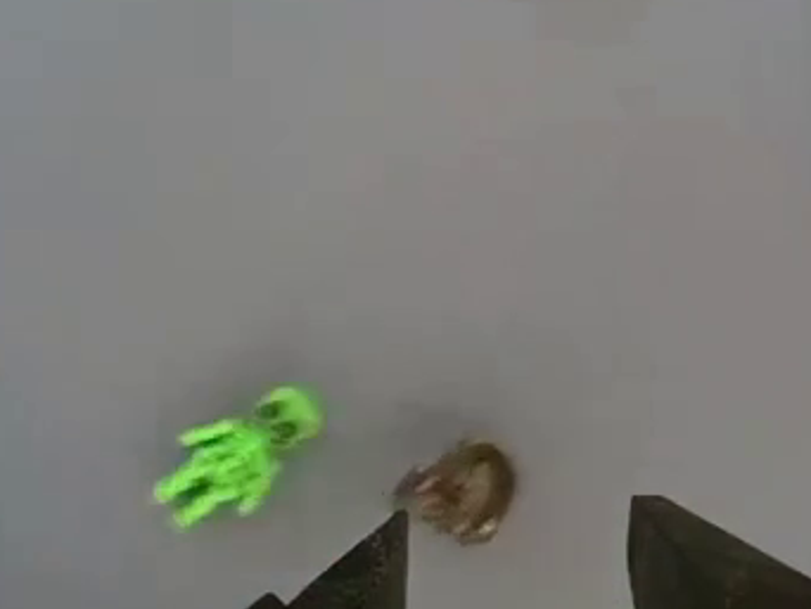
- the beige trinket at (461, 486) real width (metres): 0.019
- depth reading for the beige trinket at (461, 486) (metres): 0.153
